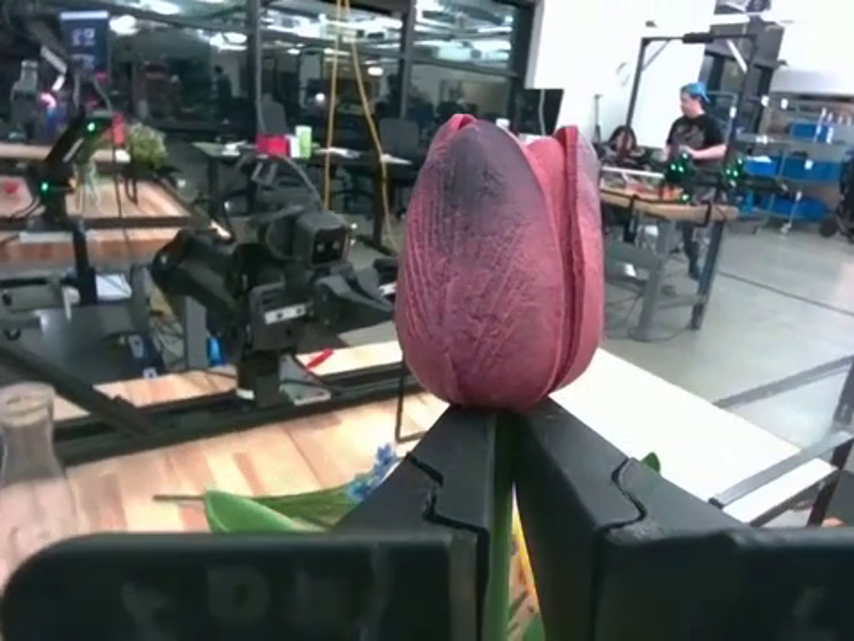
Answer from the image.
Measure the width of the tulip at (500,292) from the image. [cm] Looks like 3.3 cm.
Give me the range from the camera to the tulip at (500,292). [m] The camera is 0.091 m from the tulip at (500,292).
